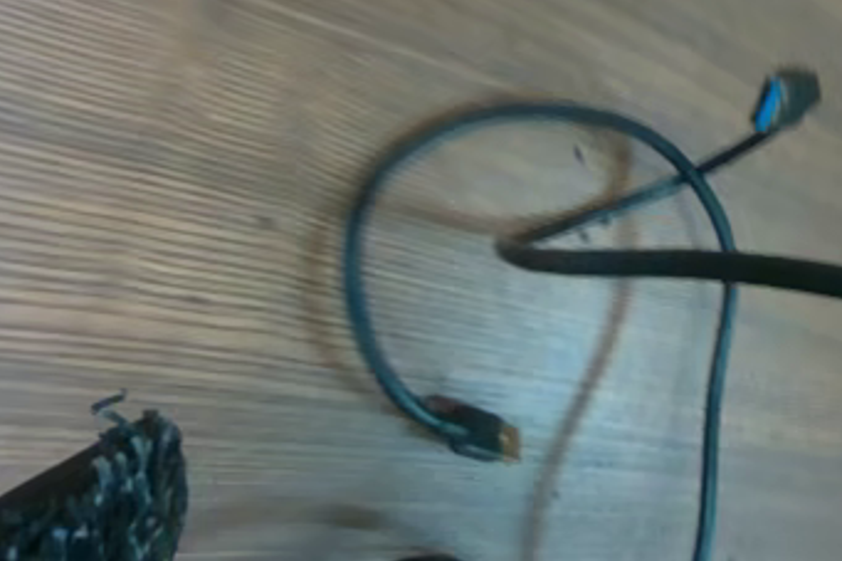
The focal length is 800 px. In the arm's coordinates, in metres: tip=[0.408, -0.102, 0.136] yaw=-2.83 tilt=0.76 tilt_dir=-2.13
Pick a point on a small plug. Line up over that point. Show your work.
Small plug: at (788, 95)
Where the gripper would land: (204, 305)
Offset right in the image ~ 0.253 m
Offset up in the image ~ 0.075 m
Image right, in the arm's axes = (cos(yaw), sin(yaw)) = (cos(-2.83), sin(-2.83)) = (-0.952, -0.307)
Image up, in the arm's axes = (-sin(yaw), cos(yaw)) = (0.307, -0.952)
Move = offset right * image right + offset up * image up = 0.253 * (-0.952, -0.307) + 0.075 * (0.307, -0.952) = (-0.218, -0.149) m
Goal = tip + move = (0.408, -0.102) + (-0.218, -0.149) = (0.190, -0.251) m
Length of the move = sqrt((-0.218)**2 + (-0.149)**2) = 0.264 m
Lined up to begin with (within 0.02 m)? 0.264 >= 0.02, so no
